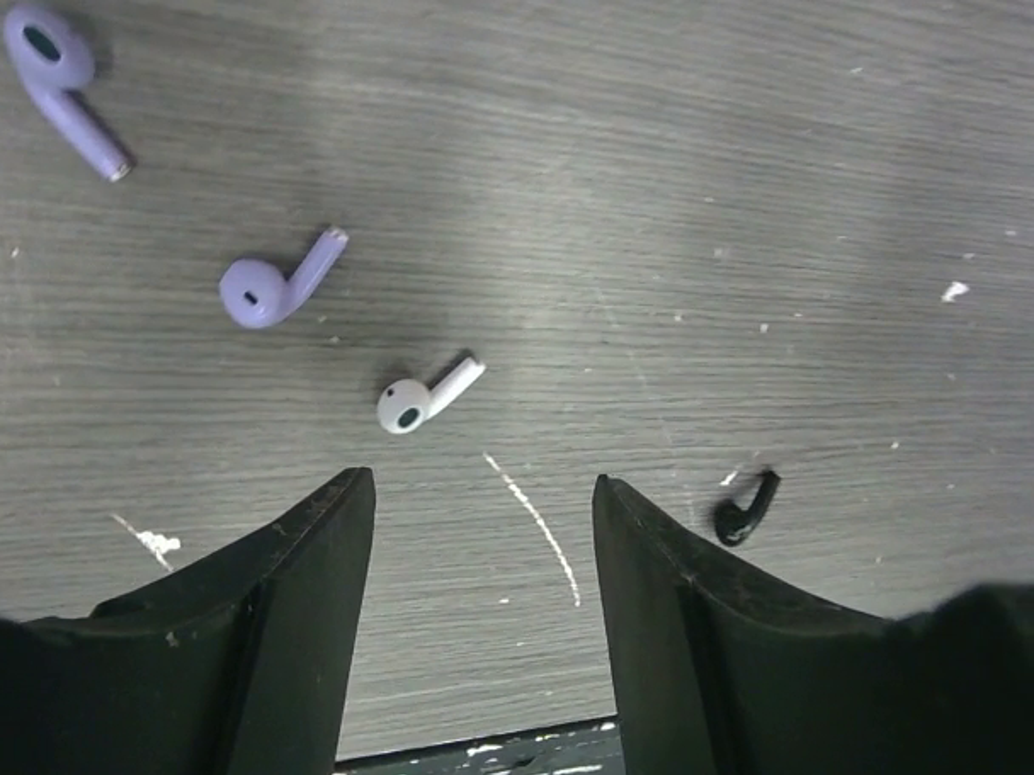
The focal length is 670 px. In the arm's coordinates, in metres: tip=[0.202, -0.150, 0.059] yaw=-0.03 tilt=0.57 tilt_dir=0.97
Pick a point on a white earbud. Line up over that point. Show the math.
White earbud: at (409, 403)
Where the gripper would land: (430, 411)
Offset right in the image ≈ -0.006 m
Offset up in the image ≈ 0.004 m
Image right, in the arm's axes = (cos(yaw), sin(yaw)) = (cos(-0.03), sin(-0.03)) = (1.000, -0.030)
Image up, in the arm's axes = (-sin(yaw), cos(yaw)) = (0.030, 1.000)
Move = offset right × image right + offset up × image up = -0.006 × (1.000, -0.030) + 0.004 × (0.030, 1.000) = (-0.006, 0.004) m
Target = tip + move = (0.202, -0.150) + (-0.006, 0.004) = (0.196, -0.146) m
Length of the move = √((-0.006)² + 0.004²) = 0.007 m
Lined up already (within 0.02 m)? 0.007 < 0.02, so yes
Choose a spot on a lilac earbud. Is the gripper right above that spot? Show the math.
Lilac earbud: at (261, 298)
Where the gripper would land: (430, 411)
Offset right in the image ≈ -0.042 m
Offset up in the image ≈ 0.037 m
Image right, in the arm's axes = (cos(yaw), sin(yaw)) = (cos(-0.03), sin(-0.03)) = (1.000, -0.030)
Image up, in the arm's axes = (-sin(yaw), cos(yaw)) = (0.030, 1.000)
Move = offset right × image right + offset up × image up = -0.042 × (1.000, -0.030) + 0.037 × (0.030, 1.000) = (-0.041, 0.038) m
Target = tip + move = (0.202, -0.150) + (-0.041, 0.038) = (0.161, -0.112) m
Length of the move = √((-0.041)² + 0.038²) = 0.056 m
Lined up (within 0.02 m)? 0.056 ≥ 0.02, so no
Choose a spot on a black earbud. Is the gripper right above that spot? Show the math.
Black earbud: at (733, 522)
Where the gripper would land: (430, 411)
Offset right in the image ≈ 0.110 m
Offset up in the image ≈ -0.058 m
Image right, in the arm's axes = (cos(yaw), sin(yaw)) = (cos(-0.03), sin(-0.03)) = (1.000, -0.030)
Image up, in the arm's axes = (-sin(yaw), cos(yaw)) = (0.030, 1.000)
Move = offset right × image right + offset up × image up = 0.110 × (1.000, -0.030) + (-0.058) × (0.030, 1.000) = (0.108, -0.061) m
Target = tip + move = (0.202, -0.150) + (0.108, -0.061) = (0.310, -0.211) m
Length of the move = √(0.108² + (-0.061)²) = 0.124 m
Lined up (within 0.02 m)? 0.124 ≥ 0.02, so no
